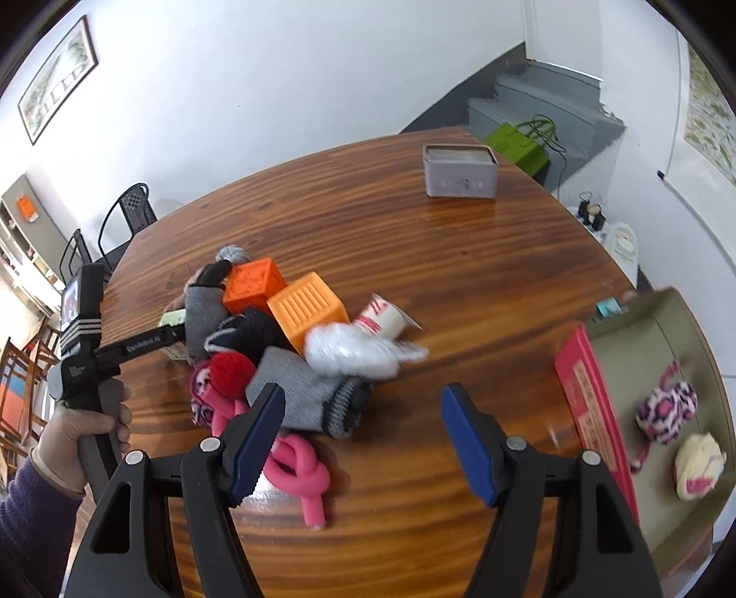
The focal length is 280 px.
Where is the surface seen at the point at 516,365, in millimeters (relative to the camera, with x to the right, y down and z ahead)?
(137, 46, 221)

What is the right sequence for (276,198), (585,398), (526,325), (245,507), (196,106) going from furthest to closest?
(196,106)
(276,198)
(526,325)
(245,507)
(585,398)

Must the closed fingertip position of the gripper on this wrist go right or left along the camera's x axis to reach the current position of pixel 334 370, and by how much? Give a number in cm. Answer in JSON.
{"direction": "left", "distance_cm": 2.1}

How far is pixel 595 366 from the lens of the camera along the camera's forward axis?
0.481ft

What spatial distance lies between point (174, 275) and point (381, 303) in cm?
40.3

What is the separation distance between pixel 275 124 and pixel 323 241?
1604mm

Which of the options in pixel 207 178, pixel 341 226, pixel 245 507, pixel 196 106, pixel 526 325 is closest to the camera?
pixel 245 507

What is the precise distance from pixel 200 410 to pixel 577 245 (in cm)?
48.0

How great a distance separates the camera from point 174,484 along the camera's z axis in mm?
59

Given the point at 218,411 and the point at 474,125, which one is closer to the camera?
the point at 218,411

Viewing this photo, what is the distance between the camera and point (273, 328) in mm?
262

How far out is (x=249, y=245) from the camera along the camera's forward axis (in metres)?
0.413

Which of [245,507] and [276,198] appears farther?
[276,198]

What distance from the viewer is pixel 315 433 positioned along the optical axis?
224 mm

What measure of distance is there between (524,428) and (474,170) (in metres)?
0.332

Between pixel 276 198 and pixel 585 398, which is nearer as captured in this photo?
pixel 585 398

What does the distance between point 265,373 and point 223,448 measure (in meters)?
0.145

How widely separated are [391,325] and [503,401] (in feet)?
0.380

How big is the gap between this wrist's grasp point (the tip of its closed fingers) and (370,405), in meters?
0.109

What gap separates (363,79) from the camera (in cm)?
125.4

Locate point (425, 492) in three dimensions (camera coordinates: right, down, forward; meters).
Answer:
(0.048, 0.134, 0.178)

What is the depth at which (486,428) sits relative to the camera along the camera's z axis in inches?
3.23

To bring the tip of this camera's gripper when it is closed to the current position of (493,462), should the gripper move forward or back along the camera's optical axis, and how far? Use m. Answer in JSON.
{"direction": "back", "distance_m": 0.063}

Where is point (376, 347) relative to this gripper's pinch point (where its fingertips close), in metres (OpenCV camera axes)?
(0.009, -0.013, 0.067)

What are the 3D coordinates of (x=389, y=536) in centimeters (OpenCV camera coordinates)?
(2.1, 16.6, 16.1)

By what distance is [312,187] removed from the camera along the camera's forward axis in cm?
48.6

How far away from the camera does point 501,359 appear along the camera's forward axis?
0.750 ft
